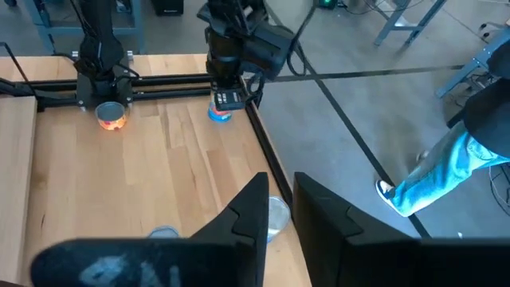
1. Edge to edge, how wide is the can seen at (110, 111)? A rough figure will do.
65 millimetres
